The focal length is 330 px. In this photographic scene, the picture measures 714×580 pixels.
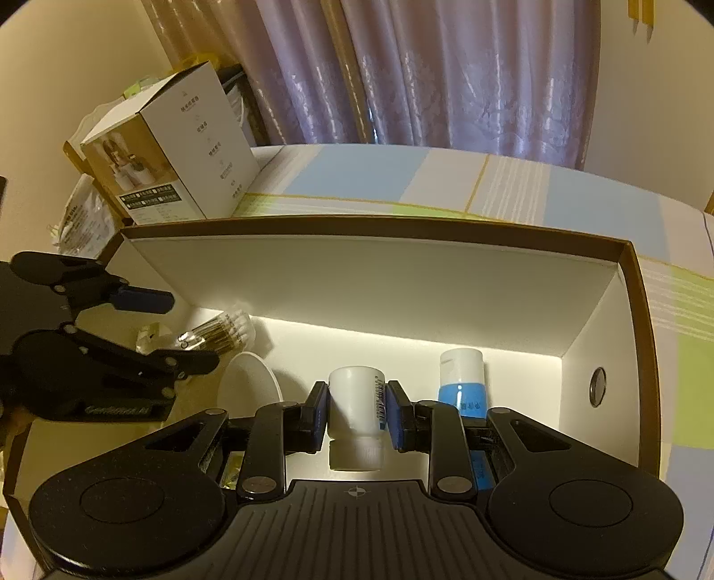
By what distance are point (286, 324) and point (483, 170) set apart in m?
0.27

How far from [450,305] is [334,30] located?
1201 mm

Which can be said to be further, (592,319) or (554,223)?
(554,223)

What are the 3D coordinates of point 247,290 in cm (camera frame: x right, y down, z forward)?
(-8.2, -1.4, 24.1)

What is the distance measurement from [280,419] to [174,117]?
330mm

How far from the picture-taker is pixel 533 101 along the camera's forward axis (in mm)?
890

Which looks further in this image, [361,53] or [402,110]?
[402,110]

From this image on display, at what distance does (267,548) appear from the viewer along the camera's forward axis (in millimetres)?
41

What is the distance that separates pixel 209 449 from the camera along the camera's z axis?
6.9 cm

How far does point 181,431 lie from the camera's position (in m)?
0.08

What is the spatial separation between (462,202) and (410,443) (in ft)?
0.90

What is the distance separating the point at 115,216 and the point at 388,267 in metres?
1.13

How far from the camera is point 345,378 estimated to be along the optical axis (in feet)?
0.44

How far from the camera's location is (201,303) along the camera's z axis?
0.30m

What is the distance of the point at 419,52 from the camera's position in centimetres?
91.5

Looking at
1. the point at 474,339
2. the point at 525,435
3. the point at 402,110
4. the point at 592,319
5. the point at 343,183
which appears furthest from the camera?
the point at 402,110

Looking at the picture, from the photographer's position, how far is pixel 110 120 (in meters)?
0.25

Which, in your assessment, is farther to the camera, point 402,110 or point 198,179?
point 402,110

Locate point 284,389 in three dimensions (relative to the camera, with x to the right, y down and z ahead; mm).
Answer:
(-54, 60, 241)

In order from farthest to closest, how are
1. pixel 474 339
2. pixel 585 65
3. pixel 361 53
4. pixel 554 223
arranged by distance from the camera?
pixel 361 53 > pixel 585 65 > pixel 554 223 > pixel 474 339

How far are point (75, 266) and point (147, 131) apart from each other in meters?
0.15

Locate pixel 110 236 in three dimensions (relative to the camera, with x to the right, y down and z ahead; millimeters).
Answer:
(-815, -238, 863)

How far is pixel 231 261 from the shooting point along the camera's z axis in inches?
8.29
